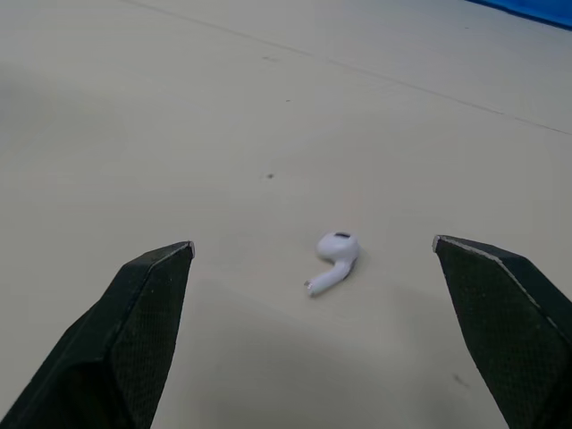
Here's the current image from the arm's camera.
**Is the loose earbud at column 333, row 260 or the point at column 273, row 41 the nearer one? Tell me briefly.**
Pretty sure it's the loose earbud at column 333, row 260.

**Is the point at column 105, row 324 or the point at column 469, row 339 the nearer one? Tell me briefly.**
Pretty sure it's the point at column 105, row 324.

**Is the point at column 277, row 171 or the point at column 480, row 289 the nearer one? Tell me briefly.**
Pretty sure it's the point at column 480, row 289.

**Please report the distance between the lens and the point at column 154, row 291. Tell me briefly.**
The camera is 7.3 cm from the point at column 154, row 291.

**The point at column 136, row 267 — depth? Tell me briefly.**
Close to 7.5 cm.

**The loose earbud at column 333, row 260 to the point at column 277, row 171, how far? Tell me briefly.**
6.3 cm or so.

